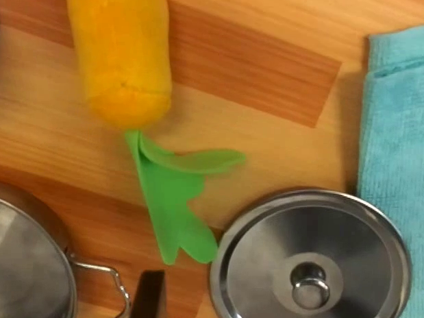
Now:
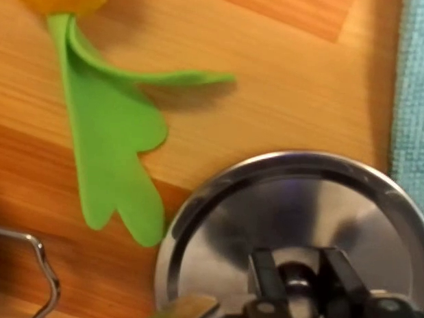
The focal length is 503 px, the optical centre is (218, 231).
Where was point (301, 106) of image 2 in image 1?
[293, 170]
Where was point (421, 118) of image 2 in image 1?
[377, 180]
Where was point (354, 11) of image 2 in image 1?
[329, 108]
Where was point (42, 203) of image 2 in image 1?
[110, 239]
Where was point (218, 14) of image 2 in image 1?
[234, 111]
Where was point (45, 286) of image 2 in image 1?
[112, 295]
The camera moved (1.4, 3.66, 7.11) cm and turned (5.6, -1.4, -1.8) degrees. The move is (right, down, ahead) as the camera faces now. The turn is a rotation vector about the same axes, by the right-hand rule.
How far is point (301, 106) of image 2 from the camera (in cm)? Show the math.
Same point in image 1: (293, 170)
Lens distortion: small
Without the rotation = (293, 170) rotated by (-5.6, 1.4, 1.8) degrees = (306, 222)
Parallax in y = 222 - 106 = 116 px
Pixels from centre = 222 - 231 = -9 px
Depth = (focal length * move down - pixels from centre * move ahead) / parallax = (503 * 3.66 - (-9) * 7.11) / 116 = (1840.98 - (-63.99)) / 116 = 1904.97 / 116 = 16.4 cm
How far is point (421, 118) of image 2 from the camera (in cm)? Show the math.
Same point in image 1: (377, 180)
Lens distortion: small
Without the rotation = (377, 180) rotated by (-5.6, 1.4, 1.8) degrees = (391, 234)
Parallax in y = 234 - 118 = 116 px
Pixels from centre = 234 - 231 = 3 px
Depth = (focal length * move down - pixels from centre * move ahead) / parallax = (503 * 3.66 - 3 * 7.11) / 116 = (1840.98 - 21.33) / 116 = 1819.65 / 116 = 15.7 cm
